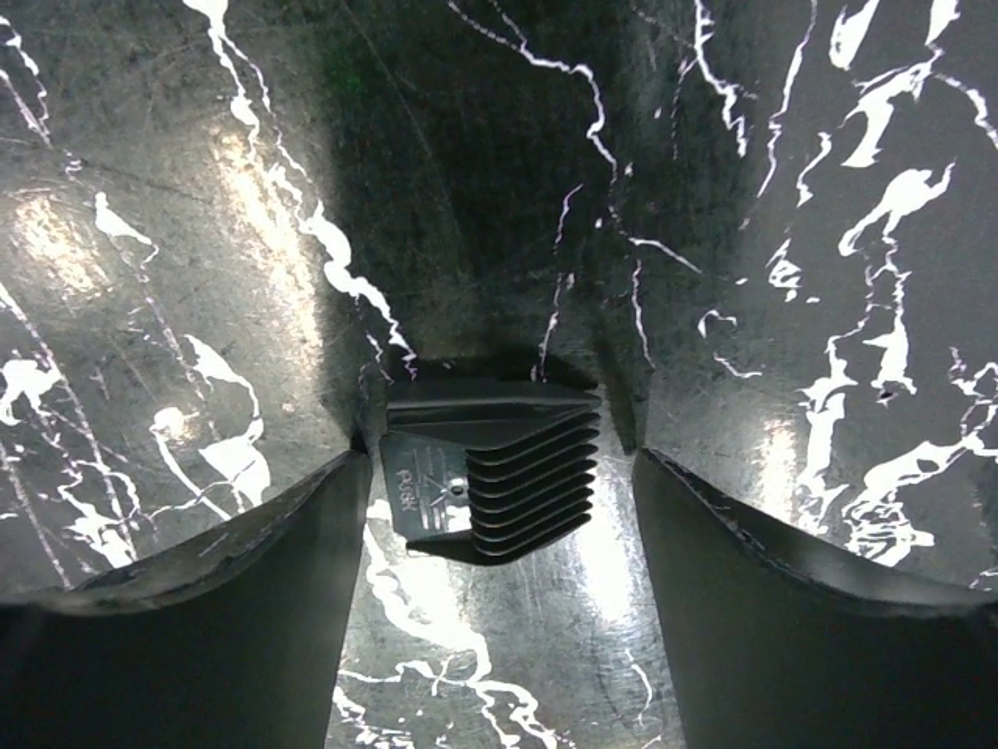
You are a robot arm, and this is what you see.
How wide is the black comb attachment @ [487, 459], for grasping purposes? roughly 5.0 cm
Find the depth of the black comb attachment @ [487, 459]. roughly 13.3 cm
